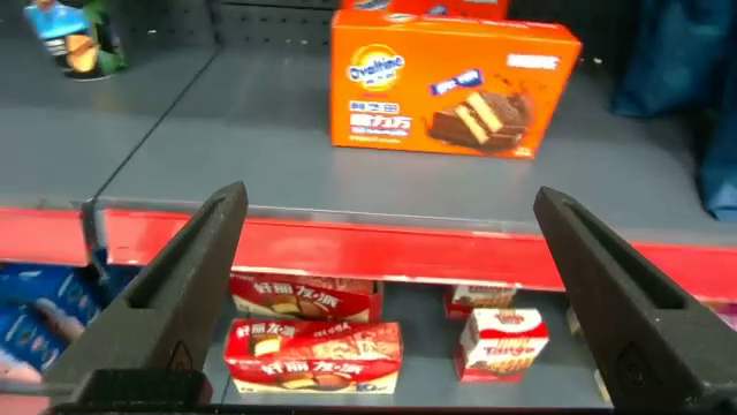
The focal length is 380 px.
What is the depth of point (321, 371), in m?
0.520
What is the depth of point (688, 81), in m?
0.359
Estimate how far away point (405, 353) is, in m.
0.610
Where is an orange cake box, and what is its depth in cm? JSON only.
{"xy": [288, 355], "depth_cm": 50.1}
